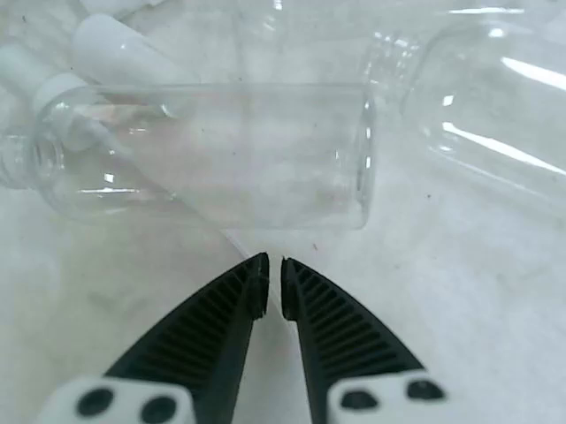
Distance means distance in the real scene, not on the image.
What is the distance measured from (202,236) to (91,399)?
0.078 meters

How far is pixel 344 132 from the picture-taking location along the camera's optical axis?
0.458 feet

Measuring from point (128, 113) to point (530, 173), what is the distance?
141 mm

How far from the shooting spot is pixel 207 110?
146mm

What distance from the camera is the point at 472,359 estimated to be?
0.128 metres

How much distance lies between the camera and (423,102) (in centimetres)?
13.8

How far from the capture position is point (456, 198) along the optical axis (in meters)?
0.134

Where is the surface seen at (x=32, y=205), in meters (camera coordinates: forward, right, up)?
(0.156, -0.101, 0.003)

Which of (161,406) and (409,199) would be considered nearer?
(161,406)

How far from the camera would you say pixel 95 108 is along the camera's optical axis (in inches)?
5.88

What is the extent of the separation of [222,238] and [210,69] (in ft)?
0.208

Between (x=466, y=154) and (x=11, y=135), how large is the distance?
0.171m

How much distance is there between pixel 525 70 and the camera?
134mm

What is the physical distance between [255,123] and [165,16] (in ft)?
0.188

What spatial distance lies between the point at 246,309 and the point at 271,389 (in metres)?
0.042

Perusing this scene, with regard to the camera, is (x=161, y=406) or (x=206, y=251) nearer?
(x=161, y=406)

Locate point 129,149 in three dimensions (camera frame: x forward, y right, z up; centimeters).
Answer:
(14.5, -5.9, 2.3)

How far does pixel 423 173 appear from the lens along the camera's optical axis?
13.7 cm

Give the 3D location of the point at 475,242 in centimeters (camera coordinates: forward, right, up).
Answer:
(13.2, 6.0, -1.0)

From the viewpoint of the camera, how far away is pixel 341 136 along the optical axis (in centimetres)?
14.0

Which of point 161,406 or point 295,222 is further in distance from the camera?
point 295,222
